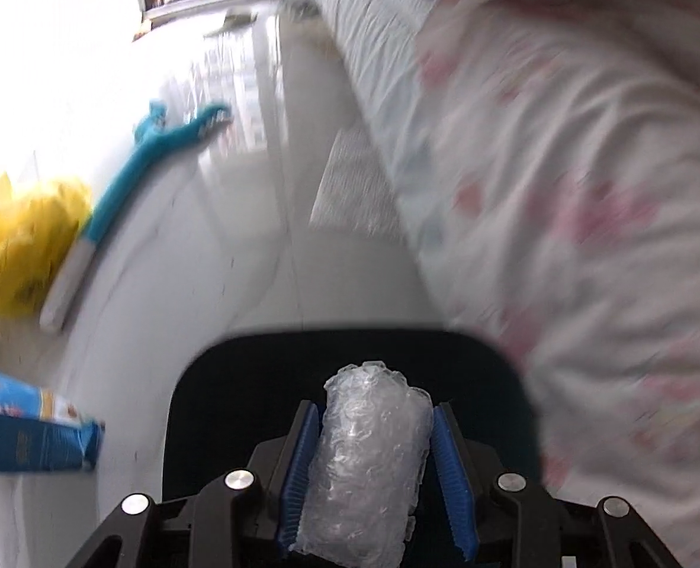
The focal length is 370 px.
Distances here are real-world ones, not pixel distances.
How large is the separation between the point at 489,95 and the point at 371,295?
0.382 m

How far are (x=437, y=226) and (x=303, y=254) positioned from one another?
0.326 meters

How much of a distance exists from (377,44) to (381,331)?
37.8 cm

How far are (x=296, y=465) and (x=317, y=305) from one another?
464mm

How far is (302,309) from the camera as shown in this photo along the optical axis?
0.542 m

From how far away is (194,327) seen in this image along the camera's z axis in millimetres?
522

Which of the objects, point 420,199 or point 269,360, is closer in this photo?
point 269,360

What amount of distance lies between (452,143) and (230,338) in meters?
0.206

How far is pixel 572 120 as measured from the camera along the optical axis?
0.152 metres

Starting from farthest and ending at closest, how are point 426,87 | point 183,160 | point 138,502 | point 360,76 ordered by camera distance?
point 183,160 > point 360,76 > point 426,87 > point 138,502

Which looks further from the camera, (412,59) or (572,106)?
(412,59)

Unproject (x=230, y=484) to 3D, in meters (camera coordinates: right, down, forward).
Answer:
(-0.028, 0.045, 0.072)

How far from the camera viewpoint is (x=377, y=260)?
59.0cm

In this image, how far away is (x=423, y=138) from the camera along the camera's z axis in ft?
0.975

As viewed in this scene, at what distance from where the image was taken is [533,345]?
0.193 m

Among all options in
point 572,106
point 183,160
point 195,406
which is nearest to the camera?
point 572,106

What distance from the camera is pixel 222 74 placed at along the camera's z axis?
94.4 cm

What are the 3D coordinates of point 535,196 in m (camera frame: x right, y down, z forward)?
(0.101, -0.051, 0.179)

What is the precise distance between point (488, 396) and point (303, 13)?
130.2cm

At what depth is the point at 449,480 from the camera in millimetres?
82

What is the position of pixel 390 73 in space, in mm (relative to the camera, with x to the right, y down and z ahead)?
(41, -236, 354)

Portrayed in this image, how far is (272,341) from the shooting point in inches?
8.55
